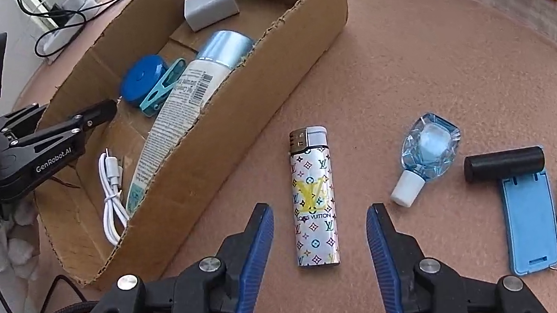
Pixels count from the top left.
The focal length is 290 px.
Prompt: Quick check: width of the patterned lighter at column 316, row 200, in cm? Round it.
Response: 2 centimeters

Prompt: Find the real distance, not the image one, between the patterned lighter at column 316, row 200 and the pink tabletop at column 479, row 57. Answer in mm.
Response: 160 millimeters

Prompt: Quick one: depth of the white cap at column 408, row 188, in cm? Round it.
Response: 15 centimeters

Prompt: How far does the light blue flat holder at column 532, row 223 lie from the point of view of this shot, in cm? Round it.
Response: 13 centimeters

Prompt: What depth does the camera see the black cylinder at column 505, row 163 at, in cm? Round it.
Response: 14 centimeters

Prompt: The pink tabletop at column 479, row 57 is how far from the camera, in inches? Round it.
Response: 7 inches

